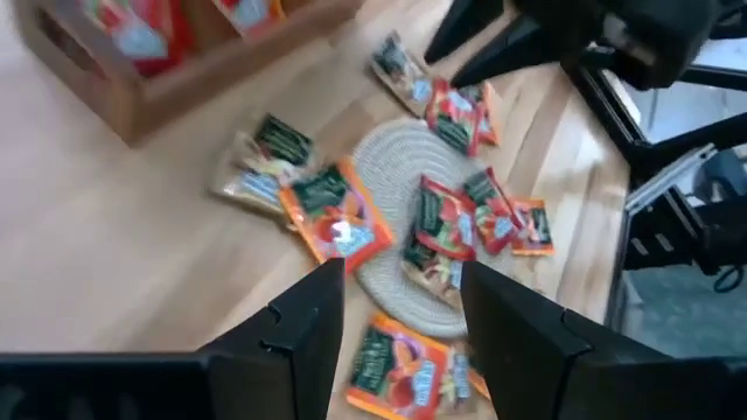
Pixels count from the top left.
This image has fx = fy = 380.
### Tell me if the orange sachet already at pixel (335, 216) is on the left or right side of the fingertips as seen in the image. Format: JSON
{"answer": "left"}

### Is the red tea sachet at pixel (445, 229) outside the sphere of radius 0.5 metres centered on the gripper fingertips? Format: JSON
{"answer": false}

